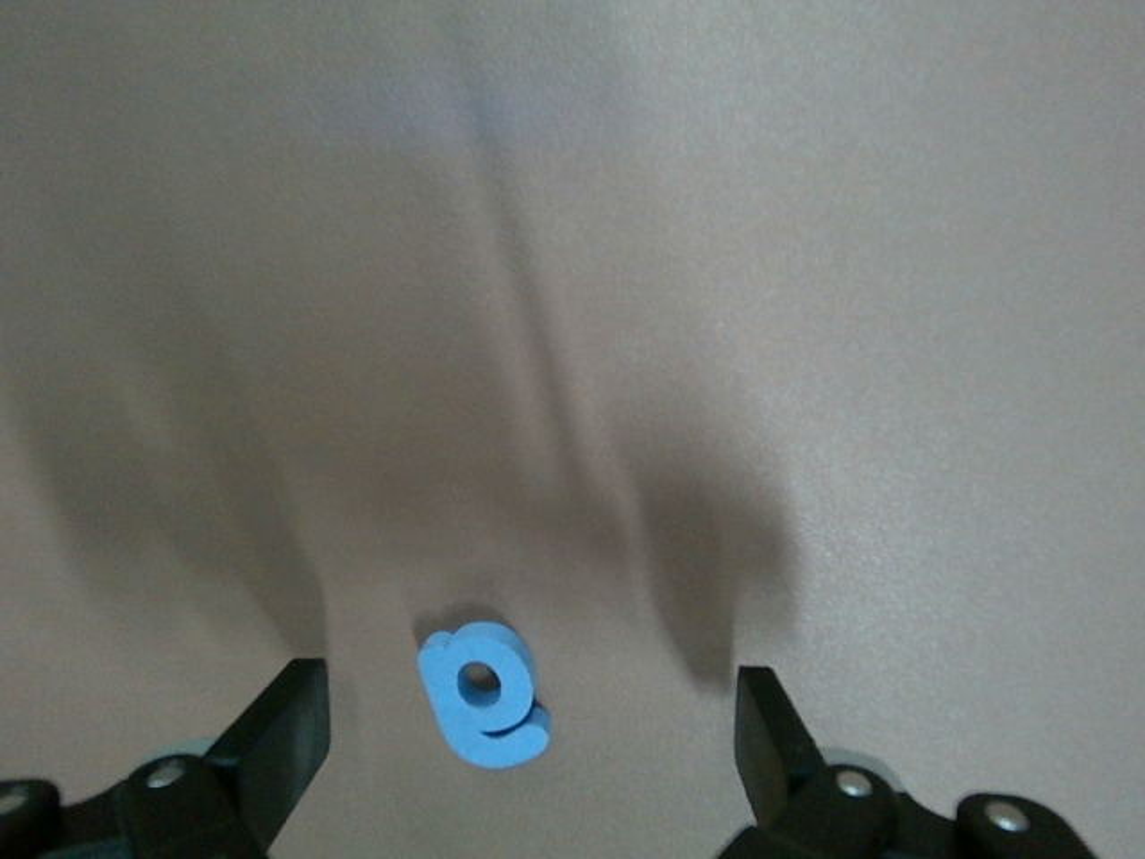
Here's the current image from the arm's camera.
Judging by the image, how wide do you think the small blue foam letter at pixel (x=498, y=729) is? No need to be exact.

roughly 0.02 m

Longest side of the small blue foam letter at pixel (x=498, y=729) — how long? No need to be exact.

Probably 0.03 m.

